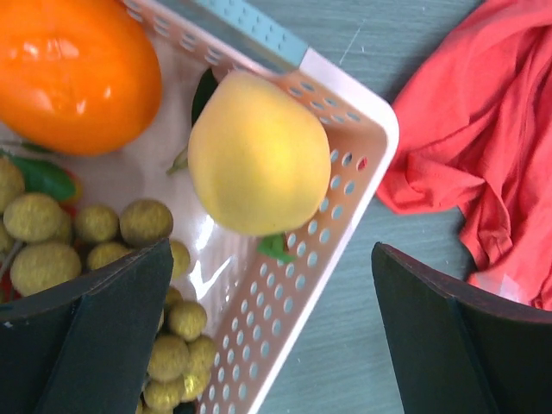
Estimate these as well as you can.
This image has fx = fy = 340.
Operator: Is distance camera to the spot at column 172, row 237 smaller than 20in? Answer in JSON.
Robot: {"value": true}
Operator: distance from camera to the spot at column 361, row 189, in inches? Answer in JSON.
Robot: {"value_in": 6.9}
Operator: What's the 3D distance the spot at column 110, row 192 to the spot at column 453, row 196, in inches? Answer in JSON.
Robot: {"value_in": 10.3}
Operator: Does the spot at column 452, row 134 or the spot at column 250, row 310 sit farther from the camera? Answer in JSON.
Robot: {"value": "spot at column 452, row 134"}
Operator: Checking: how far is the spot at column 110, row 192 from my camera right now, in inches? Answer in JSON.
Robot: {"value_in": 8.3}
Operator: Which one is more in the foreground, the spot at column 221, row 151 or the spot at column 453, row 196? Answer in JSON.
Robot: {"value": "spot at column 221, row 151"}
